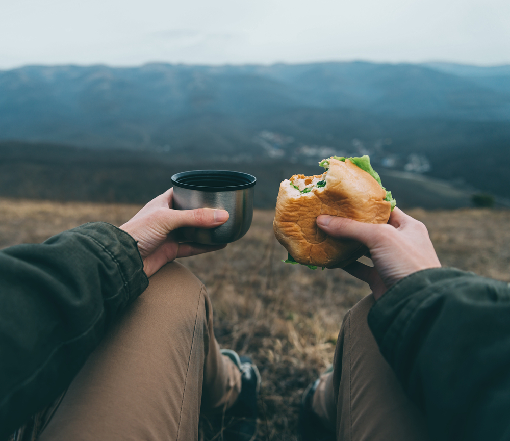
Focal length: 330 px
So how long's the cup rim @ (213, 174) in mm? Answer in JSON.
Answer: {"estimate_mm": 82}
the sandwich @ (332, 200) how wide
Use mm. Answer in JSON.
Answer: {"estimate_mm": 121}
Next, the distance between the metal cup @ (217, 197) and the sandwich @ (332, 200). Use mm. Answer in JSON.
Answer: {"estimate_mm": 104}
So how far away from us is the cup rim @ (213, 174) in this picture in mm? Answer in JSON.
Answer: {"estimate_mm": 348}
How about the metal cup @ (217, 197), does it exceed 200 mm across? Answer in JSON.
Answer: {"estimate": false}
